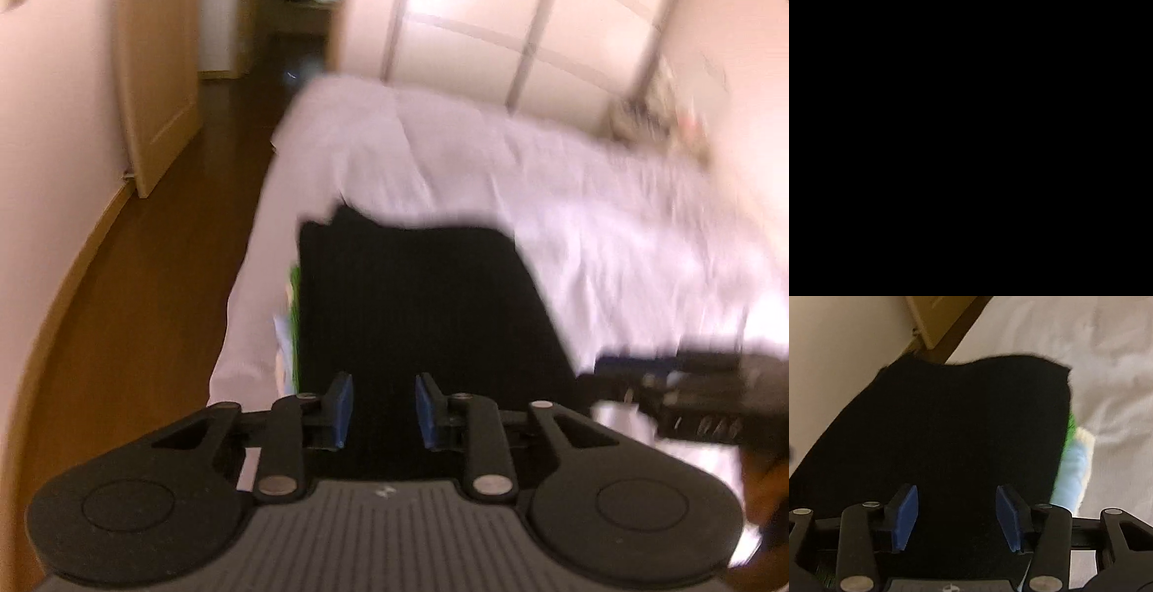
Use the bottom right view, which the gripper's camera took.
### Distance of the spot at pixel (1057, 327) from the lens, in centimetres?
Approximately 53.9 centimetres.

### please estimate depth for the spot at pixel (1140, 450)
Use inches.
Approximately 13.8 inches.

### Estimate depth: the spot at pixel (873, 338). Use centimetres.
Approximately 140.1 centimetres.

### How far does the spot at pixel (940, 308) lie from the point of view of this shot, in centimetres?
Approximately 162.5 centimetres.

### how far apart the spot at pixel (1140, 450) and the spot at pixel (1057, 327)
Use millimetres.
Approximately 294 millimetres.

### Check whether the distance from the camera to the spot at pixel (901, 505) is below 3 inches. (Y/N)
N.

